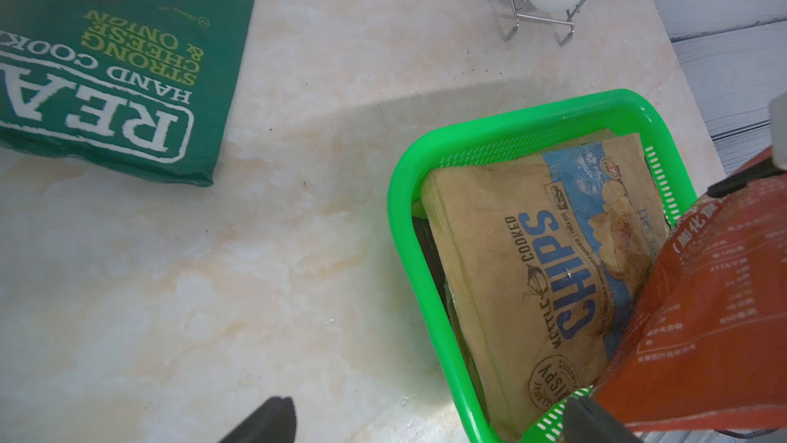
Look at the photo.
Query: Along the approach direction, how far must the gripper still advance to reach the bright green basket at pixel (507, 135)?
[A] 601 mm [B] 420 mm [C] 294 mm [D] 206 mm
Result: [D]
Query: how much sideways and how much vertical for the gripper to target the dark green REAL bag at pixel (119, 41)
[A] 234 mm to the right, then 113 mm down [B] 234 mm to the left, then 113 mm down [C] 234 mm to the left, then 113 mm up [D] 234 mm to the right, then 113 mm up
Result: [C]
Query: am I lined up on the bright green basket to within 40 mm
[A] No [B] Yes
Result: [A]
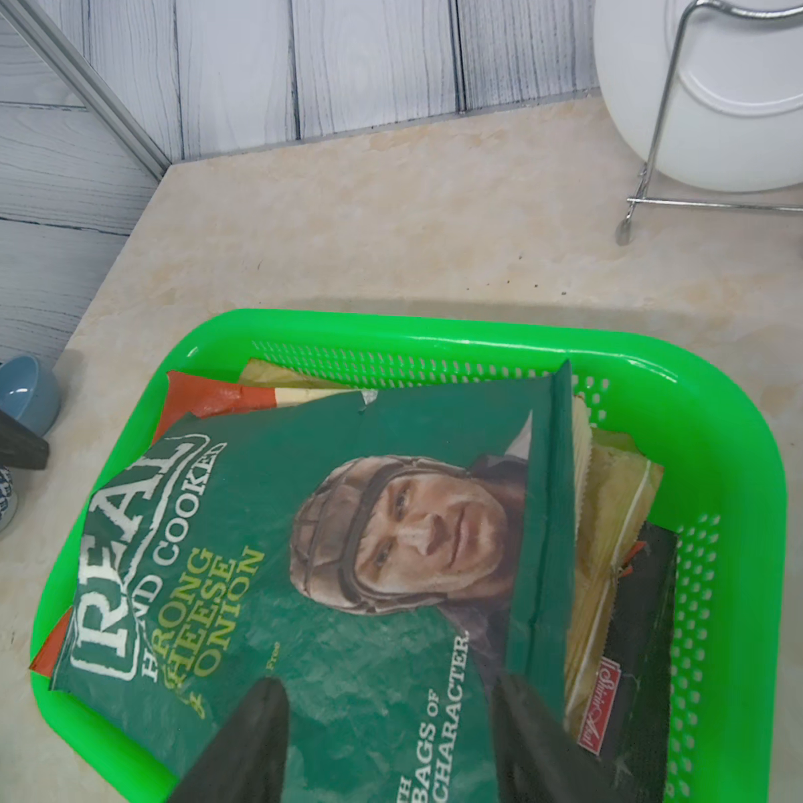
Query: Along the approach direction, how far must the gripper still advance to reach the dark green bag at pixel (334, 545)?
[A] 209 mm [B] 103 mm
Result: [B]
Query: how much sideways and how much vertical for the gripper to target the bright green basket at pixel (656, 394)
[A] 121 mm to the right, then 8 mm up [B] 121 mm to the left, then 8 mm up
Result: [A]
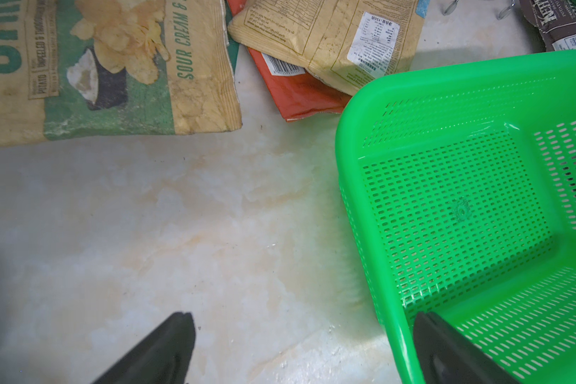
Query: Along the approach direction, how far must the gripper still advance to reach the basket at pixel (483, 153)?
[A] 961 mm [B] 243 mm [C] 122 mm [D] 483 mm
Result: [B]
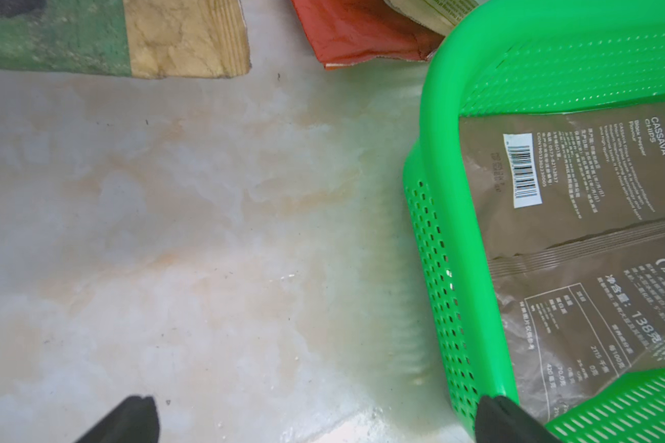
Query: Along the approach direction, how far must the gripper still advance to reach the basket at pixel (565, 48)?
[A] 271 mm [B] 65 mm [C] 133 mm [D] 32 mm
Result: [C]
